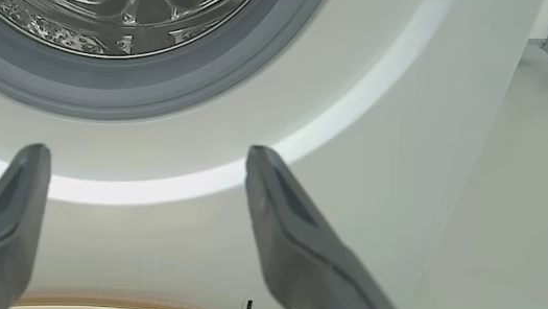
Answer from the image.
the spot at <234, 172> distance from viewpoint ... 43.4cm
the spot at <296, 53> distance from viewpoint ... 38.2cm
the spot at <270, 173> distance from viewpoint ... 10.2cm
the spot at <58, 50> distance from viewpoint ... 36.7cm
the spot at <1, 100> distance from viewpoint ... 36.9cm
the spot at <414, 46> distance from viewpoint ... 37.4cm
